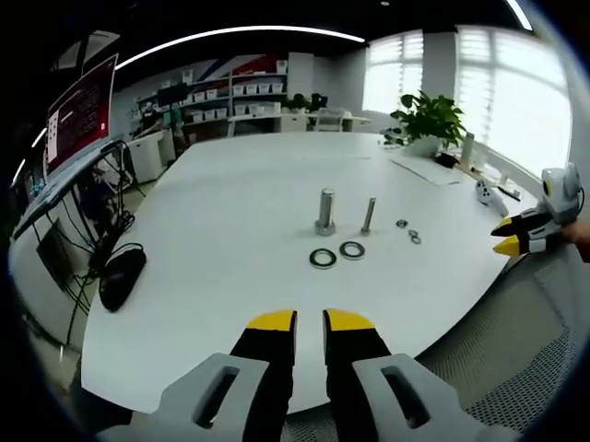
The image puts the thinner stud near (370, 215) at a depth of 28 centimeters.
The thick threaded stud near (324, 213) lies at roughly 27 centimeters from the camera.
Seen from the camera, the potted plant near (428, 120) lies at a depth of 71 centimeters.
